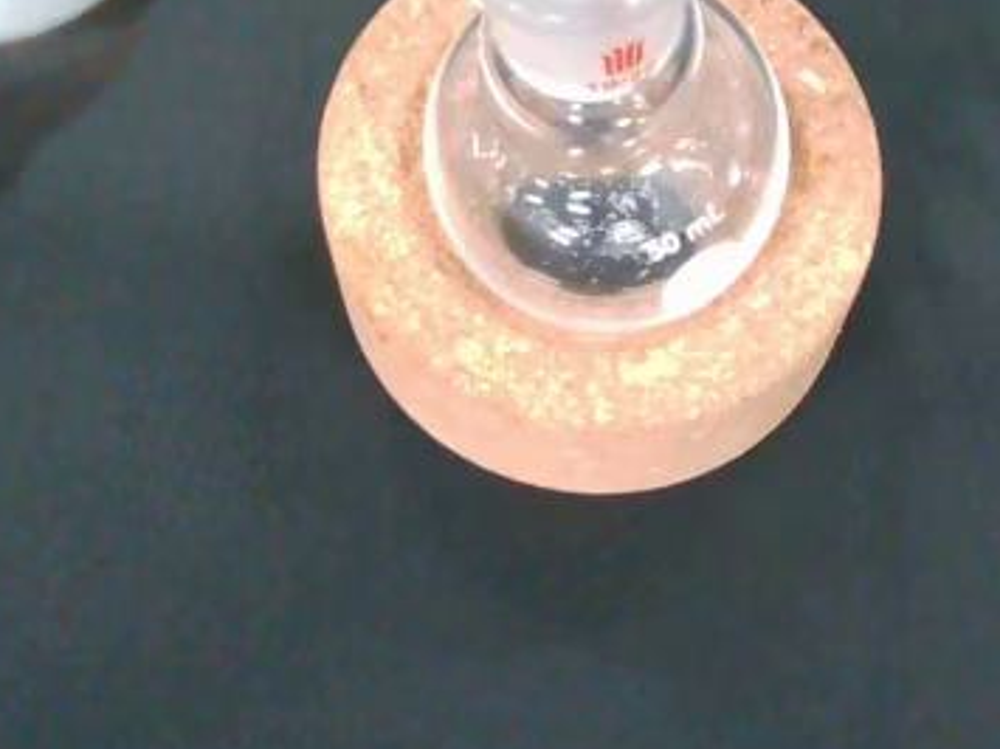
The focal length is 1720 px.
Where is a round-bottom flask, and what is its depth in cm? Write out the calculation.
Position in the image: (604, 114)
Endpoints: (429, 111), (780, 93)
Apparent span = sqrt((780 - 429)**2 + (111 - 93)**2) = 351 px
Real span ~ 4.7 cm
Distance = focal length * real span / apparent span = 1720 * 4.7 / 351 = 23.0 cm
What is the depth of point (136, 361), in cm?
25.6
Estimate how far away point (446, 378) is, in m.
0.232
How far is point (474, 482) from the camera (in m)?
0.254
